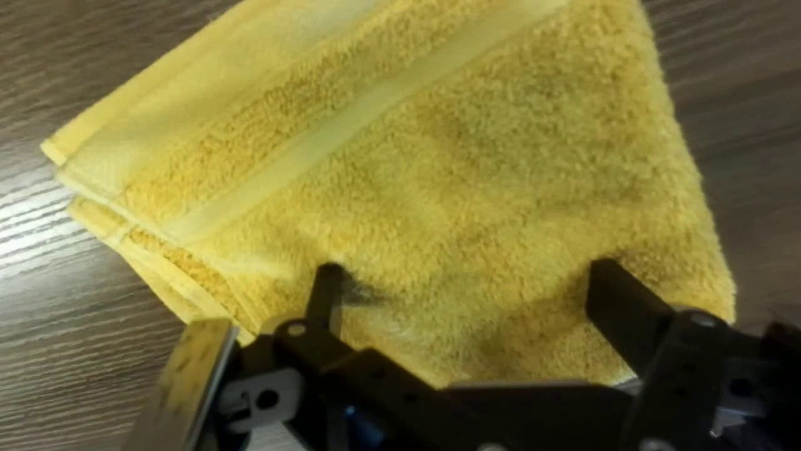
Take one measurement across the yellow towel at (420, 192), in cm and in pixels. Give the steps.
Physical size ≈ 20.3 cm
Edge pixels: (74, 192), (703, 192)
Apparent size = 703 - 74 = 629 px
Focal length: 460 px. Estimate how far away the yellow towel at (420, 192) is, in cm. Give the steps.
Distance = focal length * physical size / apparent size = 460 * 20.3 / 629 = 14.8 cm
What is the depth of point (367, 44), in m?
0.132
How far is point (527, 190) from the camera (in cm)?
14.9
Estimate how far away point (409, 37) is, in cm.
13.1
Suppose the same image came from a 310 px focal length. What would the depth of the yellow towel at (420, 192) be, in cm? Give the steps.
Distance = focal length * physical size / apparent size = 310 * 20.3 / 629 = 10.0 cm
